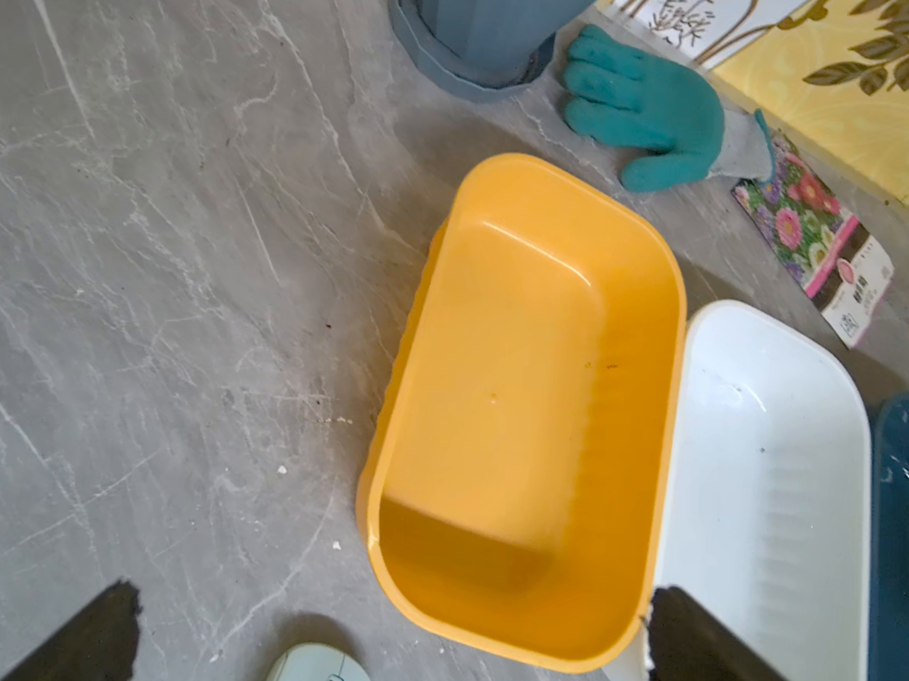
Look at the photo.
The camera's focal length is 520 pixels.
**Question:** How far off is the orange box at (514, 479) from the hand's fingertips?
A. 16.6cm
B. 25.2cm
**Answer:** B

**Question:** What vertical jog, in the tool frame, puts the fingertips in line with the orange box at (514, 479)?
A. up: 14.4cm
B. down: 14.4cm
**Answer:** B

